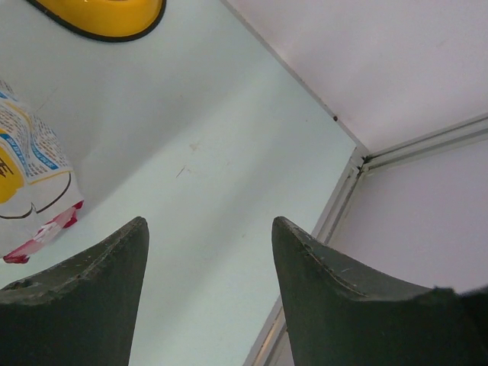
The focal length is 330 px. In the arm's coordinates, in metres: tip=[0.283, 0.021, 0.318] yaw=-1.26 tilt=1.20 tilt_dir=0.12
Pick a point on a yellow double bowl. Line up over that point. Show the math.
Yellow double bowl: at (109, 20)
Going straight down, the gripper lands at: (108, 257)
Gap right in the picture ≈ -0.027 m
Gap up in the picture ≈ 0.334 m
Picture right, in the arm's axes = (cos(yaw), sin(yaw)) = (cos(-1.26), sin(-1.26)) = (0.306, -0.952)
Picture up, in the arm's axes = (-sin(yaw), cos(yaw)) = (0.952, 0.306)
Move = gap right * picture right + gap up * picture up = -0.027 * (0.306, -0.952) + 0.334 * (0.952, 0.306) = (0.310, 0.128) m
New position = tip + move = (0.283, 0.021) + (0.310, 0.128) = (0.593, 0.149) m
Distance to move = sqrt(0.310^2 + 0.128^2) = 0.335 m
Lined up already (within 0.02 m)? 0.335 >= 0.02, so no
